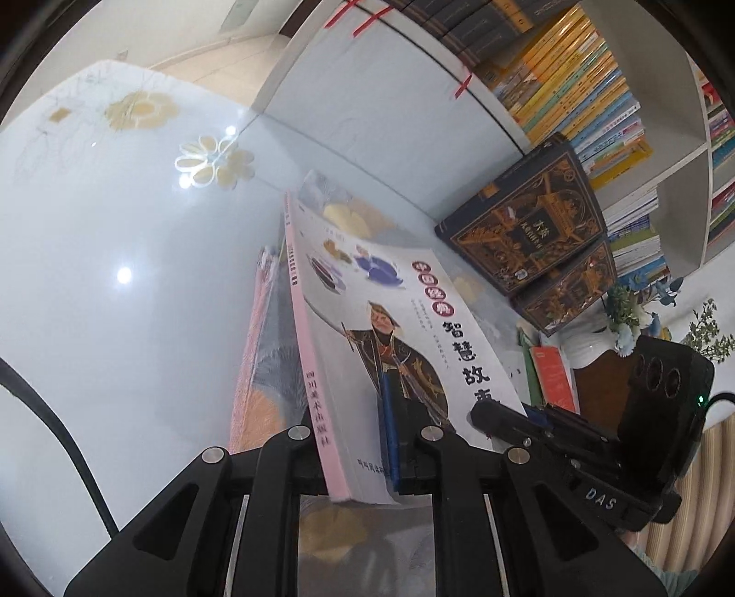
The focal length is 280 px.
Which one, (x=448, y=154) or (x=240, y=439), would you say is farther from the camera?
(x=448, y=154)

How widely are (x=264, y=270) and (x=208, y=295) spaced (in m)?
0.044

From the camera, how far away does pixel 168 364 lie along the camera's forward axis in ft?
0.398

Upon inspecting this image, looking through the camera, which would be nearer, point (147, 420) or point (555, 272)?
point (147, 420)

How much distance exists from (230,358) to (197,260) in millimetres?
67

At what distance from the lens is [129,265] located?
0.124 metres

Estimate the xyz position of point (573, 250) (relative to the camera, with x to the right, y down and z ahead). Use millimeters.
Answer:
(343, -92, 363)

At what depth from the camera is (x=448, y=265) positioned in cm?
36.1

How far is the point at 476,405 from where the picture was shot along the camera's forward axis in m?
0.147

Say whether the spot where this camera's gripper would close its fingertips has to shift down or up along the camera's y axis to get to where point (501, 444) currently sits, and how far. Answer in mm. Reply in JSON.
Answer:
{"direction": "down", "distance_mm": 49}

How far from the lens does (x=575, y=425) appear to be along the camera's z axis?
0.144 meters

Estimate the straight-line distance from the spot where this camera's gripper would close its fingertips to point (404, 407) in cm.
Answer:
4.0

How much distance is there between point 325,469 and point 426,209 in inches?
14.78

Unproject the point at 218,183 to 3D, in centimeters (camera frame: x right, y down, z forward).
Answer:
(-11.5, -9.8, 18.9)

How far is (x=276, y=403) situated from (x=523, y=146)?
1.249ft

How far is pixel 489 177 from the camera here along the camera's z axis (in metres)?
0.321

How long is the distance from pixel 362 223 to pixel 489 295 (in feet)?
0.816

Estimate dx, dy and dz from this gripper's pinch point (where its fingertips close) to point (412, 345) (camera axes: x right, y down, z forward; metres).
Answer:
(0.030, -0.011, 0.039)

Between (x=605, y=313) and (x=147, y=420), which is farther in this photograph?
(x=605, y=313)

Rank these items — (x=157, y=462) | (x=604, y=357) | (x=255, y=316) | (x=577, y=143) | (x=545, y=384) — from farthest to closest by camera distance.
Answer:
(x=604, y=357)
(x=545, y=384)
(x=577, y=143)
(x=255, y=316)
(x=157, y=462)

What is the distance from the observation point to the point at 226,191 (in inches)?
7.49

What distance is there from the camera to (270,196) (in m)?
0.216

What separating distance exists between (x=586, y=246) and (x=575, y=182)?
0.149 m

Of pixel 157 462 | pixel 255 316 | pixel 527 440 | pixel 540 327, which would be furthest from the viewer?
pixel 540 327

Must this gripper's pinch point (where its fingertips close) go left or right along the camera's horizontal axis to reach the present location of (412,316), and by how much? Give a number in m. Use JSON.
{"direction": "right", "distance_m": 0.033}

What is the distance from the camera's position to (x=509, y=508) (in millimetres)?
50

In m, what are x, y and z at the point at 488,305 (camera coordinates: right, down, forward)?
(0.185, -0.001, 0.393)
